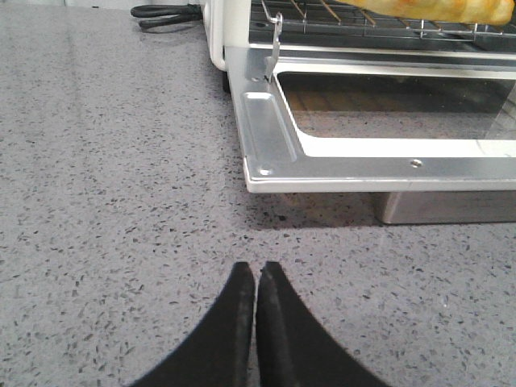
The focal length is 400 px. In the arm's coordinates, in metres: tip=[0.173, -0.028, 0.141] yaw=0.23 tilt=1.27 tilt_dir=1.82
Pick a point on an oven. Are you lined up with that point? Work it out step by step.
Oven: at (355, 100)
Spot straight below the gripper: (258, 364)
Gap right in the picture ≈ 0.083 m
Gap up in the picture ≈ 0.236 m
Picture right, in the arm's axes = (cos(yaw), sin(yaw)) = (cos(0.23), sin(0.23)) = (0.974, 0.228)
Picture up, in the arm's axes = (-sin(yaw), cos(yaw)) = (-0.228, 0.974)
Move = gap right · picture right + gap up · picture up = 0.083 · (0.974, 0.228) + 0.236 · (-0.228, 0.974) = (0.027, 0.249) m
Goal = tip + move = (0.173, -0.028) + (0.027, 0.249) = (0.200, 0.221) m
Length of the move = √(0.027² + 0.249²) = 0.250 m
Lined up (within 0.02 m)? 0.250 ≥ 0.02, so no
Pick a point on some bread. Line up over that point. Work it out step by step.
Bread: at (463, 14)
Spot straight below the gripper: (258, 364)
Gap right in the picture ≈ 0.131 m
Gap up in the picture ≈ 0.194 m
Picture right, in the arm's axes = (cos(yaw), sin(yaw)) = (cos(0.23), sin(0.23)) = (0.974, 0.228)
Picture up, in the arm's axes = (-sin(yaw), cos(yaw)) = (-0.228, 0.974)
Move = gap right · picture right + gap up · picture up = 0.131 · (0.974, 0.228) + 0.194 · (-0.228, 0.974) = (0.083, 0.219) m
Goal = tip + move = (0.173, -0.028) + (0.083, 0.219) = (0.256, 0.191) m
Length of the move = √(0.083² + 0.219²) = 0.234 m
Lined up to begin with (within 0.02 m)? 0.234 ≥ 0.02, so no
